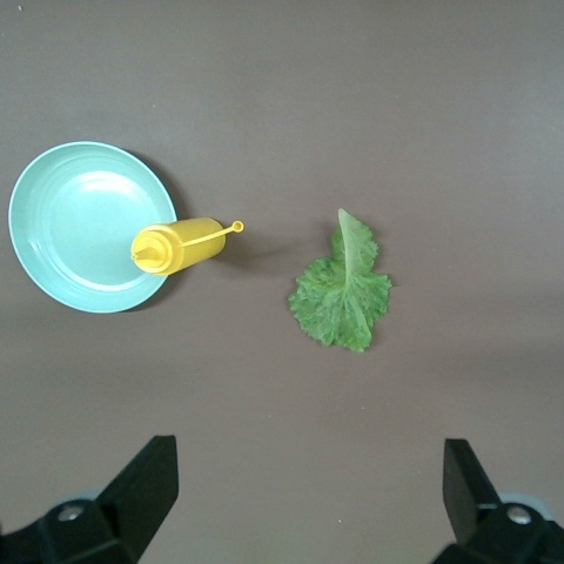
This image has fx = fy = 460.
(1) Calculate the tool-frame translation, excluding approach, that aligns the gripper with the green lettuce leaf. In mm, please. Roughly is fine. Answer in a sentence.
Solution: That's 13 millimeters to the right and 3 millimeters up.
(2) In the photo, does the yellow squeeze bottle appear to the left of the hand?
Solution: yes
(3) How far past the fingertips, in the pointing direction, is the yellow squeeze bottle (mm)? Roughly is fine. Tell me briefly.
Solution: The yellow squeeze bottle: 254 millimeters.
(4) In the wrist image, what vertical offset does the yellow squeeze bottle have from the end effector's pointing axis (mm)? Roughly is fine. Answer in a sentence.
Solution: Jog 64 millimeters up.
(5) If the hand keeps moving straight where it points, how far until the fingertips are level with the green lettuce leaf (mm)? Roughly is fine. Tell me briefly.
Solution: Close to 385 millimeters.
